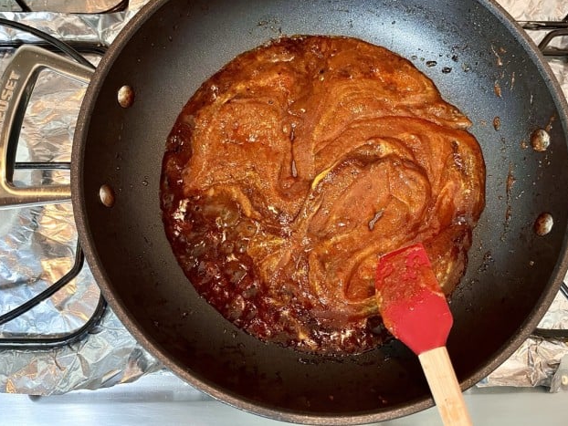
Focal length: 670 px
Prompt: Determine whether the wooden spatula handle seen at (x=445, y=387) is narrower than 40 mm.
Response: yes

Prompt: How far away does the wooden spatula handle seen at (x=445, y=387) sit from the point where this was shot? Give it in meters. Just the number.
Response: 0.354

